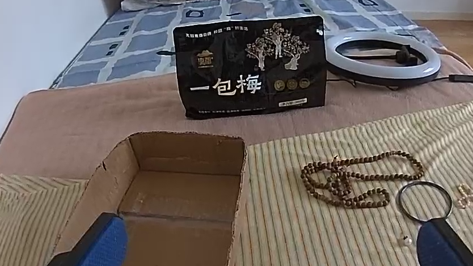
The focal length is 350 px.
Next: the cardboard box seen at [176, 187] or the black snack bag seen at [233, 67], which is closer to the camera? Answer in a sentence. Of the cardboard box seen at [176, 187] and the black snack bag seen at [233, 67], the lower depth value goes to the cardboard box.
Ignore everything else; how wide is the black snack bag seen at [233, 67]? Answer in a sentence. In reality, the black snack bag seen at [233, 67] is 14.7 centimeters wide.
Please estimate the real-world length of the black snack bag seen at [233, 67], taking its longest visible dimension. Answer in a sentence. The true length of the black snack bag seen at [233, 67], not its pixel size, is 23.3 centimeters.
